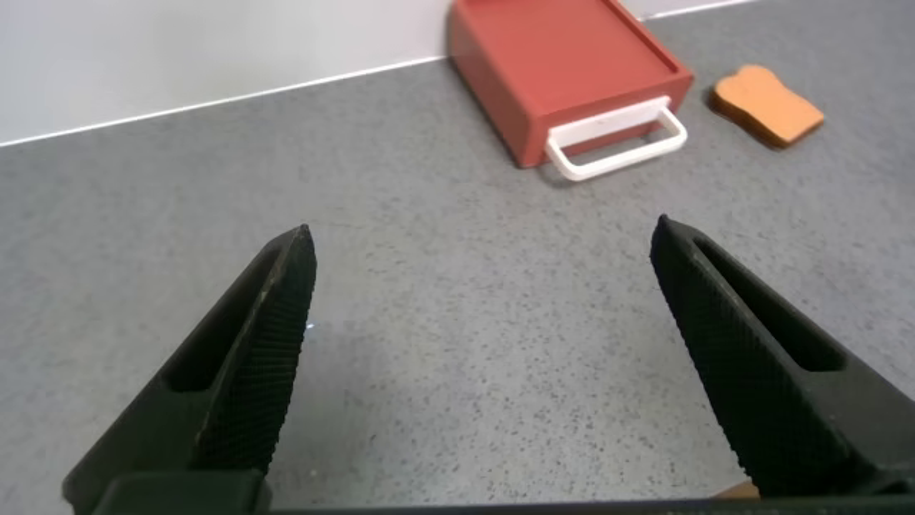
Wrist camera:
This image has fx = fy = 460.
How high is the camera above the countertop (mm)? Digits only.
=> 386
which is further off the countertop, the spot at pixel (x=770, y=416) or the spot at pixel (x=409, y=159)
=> spot at pixel (x=770, y=416)
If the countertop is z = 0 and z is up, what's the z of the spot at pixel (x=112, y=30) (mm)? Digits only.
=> 100
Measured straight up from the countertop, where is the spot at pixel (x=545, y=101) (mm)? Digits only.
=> 75
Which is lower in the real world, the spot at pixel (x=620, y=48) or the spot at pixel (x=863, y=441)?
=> spot at pixel (x=620, y=48)
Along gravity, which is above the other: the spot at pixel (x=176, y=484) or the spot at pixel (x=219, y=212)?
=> spot at pixel (x=176, y=484)
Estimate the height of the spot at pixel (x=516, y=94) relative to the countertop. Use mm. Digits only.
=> 75
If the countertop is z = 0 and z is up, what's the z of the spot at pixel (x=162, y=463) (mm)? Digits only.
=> 317
